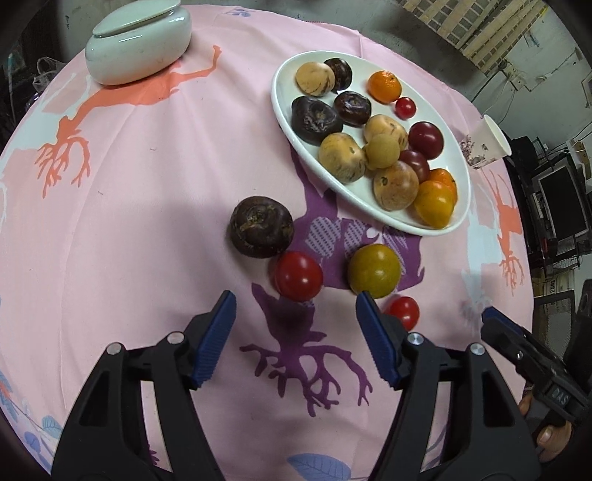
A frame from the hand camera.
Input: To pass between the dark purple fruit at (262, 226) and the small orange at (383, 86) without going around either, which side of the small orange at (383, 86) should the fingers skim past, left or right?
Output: left
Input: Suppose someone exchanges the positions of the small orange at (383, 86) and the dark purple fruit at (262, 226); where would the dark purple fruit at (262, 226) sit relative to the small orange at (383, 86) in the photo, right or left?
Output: right
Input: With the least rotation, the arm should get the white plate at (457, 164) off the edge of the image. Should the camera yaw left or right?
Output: left
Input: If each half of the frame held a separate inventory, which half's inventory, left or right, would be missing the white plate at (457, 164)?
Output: left
